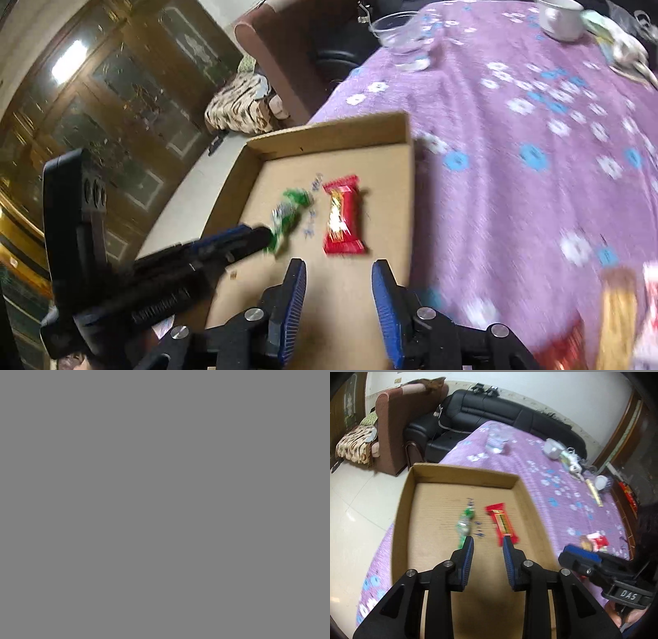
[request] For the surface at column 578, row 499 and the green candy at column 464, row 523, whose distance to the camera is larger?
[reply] The surface at column 578, row 499.
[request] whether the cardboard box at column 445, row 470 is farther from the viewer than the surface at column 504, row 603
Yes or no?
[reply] Yes.
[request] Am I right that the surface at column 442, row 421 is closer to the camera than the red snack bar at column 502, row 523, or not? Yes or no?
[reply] No.
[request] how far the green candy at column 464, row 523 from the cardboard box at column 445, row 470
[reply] Approximately 98 millimetres.
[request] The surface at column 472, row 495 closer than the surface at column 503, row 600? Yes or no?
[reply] No.
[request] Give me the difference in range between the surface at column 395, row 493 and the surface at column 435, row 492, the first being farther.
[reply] Approximately 777 millimetres.
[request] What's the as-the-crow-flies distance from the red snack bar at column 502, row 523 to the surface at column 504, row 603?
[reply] Approximately 118 millimetres.
